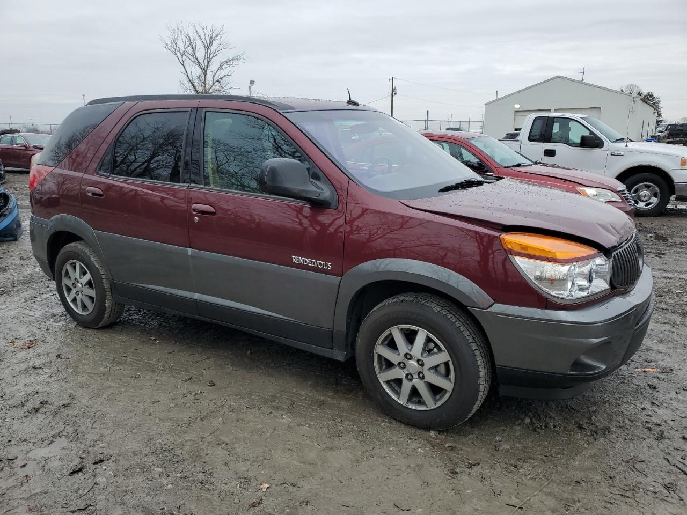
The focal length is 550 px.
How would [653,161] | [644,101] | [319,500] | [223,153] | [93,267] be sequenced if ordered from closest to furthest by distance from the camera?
[319,500], [223,153], [93,267], [653,161], [644,101]

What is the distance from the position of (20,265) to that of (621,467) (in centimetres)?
685

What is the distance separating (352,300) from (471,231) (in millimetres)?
802

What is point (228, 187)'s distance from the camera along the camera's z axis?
3.54 m

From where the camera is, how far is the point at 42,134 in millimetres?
21219

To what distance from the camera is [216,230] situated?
356 cm

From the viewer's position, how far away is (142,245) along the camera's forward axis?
3957mm

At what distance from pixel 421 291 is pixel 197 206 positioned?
1613 millimetres

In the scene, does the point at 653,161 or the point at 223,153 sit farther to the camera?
the point at 653,161

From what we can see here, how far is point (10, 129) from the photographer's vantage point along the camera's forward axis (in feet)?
85.8

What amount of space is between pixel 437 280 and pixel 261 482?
4.33 ft

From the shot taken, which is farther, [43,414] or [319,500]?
[43,414]

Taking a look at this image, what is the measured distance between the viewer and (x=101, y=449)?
2889mm

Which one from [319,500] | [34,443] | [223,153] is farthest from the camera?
[223,153]

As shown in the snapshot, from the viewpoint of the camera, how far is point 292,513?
7.95 ft

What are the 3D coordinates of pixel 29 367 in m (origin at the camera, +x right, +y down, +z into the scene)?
(-2.24, 0.79, 3.89)

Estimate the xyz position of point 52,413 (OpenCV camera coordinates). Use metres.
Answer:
(-1.74, 0.93, 3.27)

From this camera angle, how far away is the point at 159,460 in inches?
110

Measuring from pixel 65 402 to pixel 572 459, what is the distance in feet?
9.75

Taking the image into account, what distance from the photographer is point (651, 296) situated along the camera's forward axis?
3137 millimetres

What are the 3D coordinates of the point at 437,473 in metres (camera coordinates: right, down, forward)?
(0.46, 1.07, 2.70)

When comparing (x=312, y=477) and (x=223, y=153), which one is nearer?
(x=312, y=477)

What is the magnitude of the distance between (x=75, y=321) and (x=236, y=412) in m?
2.23
